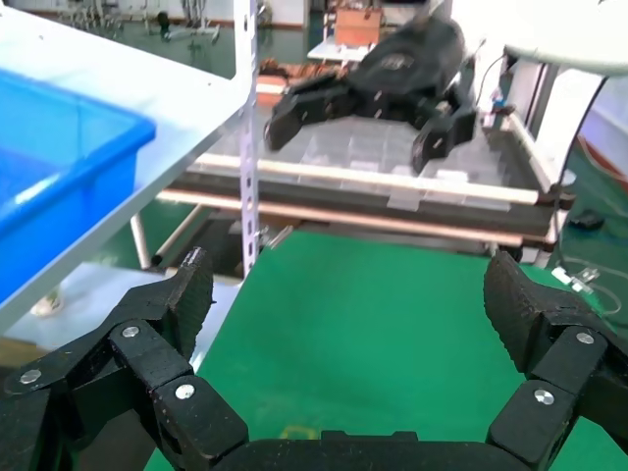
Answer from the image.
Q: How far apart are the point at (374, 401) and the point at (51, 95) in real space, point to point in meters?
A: 0.469 meters
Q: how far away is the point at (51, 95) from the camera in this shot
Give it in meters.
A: 0.363 meters
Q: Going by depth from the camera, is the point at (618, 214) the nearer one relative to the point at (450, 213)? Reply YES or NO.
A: NO
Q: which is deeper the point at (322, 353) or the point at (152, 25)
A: The point at (152, 25)
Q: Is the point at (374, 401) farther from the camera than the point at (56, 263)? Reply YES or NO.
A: YES
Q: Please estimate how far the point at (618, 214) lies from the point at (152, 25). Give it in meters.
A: 4.662 meters
